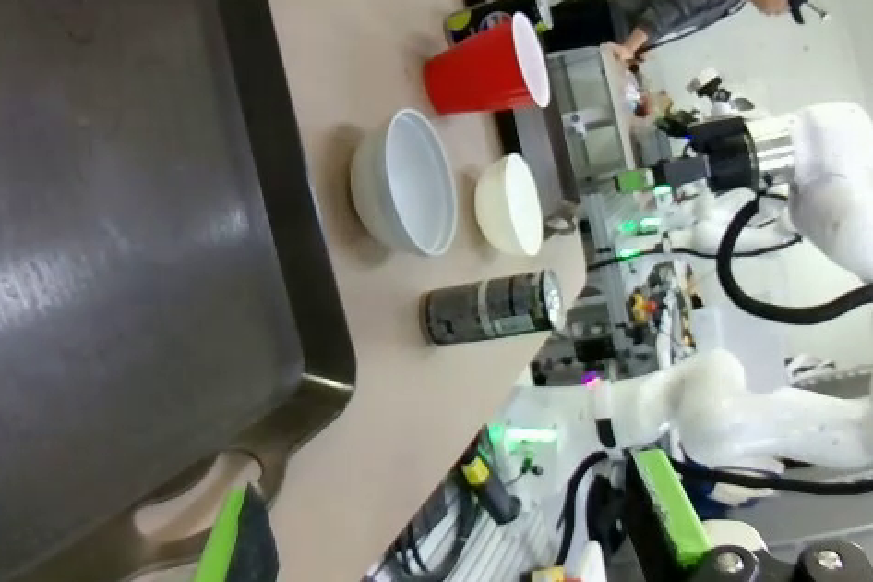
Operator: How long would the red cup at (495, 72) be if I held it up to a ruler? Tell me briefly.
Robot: The real-world length of the red cup at (495, 72) comes to approximately 4.4 inches.
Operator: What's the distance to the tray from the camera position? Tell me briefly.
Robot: The camera is separated from the tray by 11.4 inches.
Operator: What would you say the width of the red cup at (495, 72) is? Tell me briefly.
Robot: Edge to edge, the red cup at (495, 72) spans 2.9 inches.
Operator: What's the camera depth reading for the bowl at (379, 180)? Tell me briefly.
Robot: The bowl at (379, 180) is at a depth of 18.0 inches.
